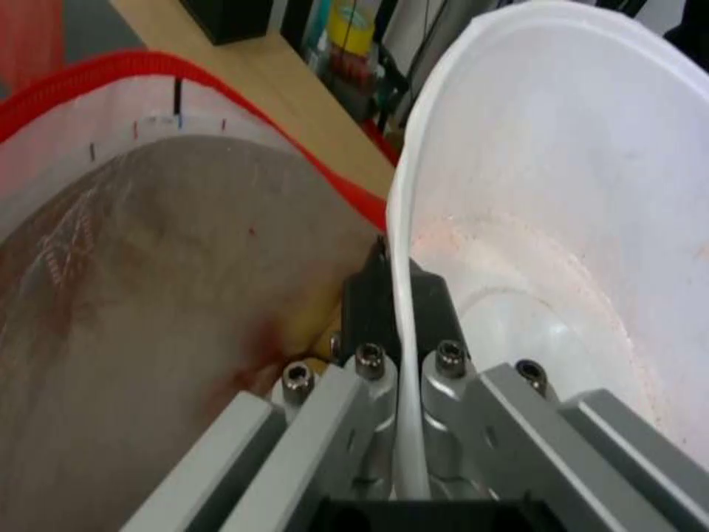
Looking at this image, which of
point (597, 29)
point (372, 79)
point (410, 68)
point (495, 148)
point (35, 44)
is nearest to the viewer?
point (597, 29)

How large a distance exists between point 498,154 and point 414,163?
91 millimetres

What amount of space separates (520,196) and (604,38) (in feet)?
0.226

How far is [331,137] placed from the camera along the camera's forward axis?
64.8cm

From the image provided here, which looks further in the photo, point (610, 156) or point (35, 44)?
point (35, 44)

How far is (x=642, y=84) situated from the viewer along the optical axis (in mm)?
171

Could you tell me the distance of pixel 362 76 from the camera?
96.5 cm

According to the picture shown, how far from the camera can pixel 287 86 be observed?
65.6 cm

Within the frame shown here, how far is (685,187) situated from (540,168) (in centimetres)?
6.6

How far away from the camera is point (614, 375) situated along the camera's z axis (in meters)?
0.197

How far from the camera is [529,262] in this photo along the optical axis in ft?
0.698

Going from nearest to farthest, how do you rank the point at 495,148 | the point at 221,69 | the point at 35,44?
the point at 495,148
the point at 35,44
the point at 221,69

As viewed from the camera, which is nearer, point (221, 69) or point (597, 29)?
point (597, 29)

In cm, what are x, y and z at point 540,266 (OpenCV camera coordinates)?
(11.1, 0.1, 21.3)

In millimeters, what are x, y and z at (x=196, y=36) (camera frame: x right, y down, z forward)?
(-269, -293, 610)

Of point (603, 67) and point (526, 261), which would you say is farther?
point (526, 261)

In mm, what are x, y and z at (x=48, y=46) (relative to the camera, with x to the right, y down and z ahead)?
(-333, -179, 390)

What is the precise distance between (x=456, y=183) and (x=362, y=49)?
82.5 cm

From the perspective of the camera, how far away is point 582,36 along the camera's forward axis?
0.166m

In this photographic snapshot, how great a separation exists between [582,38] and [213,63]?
0.578 meters

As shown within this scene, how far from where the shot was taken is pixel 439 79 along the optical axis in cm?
14.1

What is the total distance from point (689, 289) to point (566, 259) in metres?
0.057

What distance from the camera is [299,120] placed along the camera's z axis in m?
0.629
